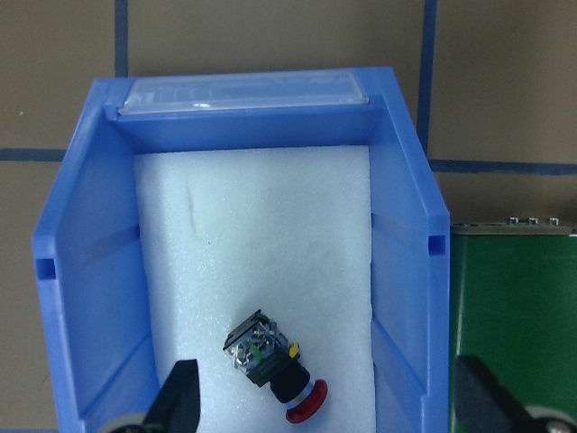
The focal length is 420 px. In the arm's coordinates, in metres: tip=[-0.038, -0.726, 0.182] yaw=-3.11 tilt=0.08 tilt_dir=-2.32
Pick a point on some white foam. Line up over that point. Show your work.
White foam: at (249, 230)
Spot straight below the gripper: (298, 282)
Offset right in the image ≈ -0.036 m
Offset up in the image ≈ 0.041 m
Image right, in the arm's axes = (cos(yaw), sin(yaw)) = (cos(-3.11), sin(-3.11)) = (-1.000, -0.032)
Image up, in the arm's axes = (-sin(yaw), cos(yaw)) = (0.032, -1.000)
Move = offset right * image right + offset up * image up = -0.036 * (-1.000, -0.032) + 0.041 * (0.032, -1.000) = (0.037, -0.040) m
New position = tip + move = (-0.038, -0.726) + (0.037, -0.040) = (-0.001, -0.766) m
Length of the move = sqrt(0.037^2 + (-0.040)^2) = 0.054 m
Lined up already (within 0.02 m)? 0.054 >= 0.02, so no
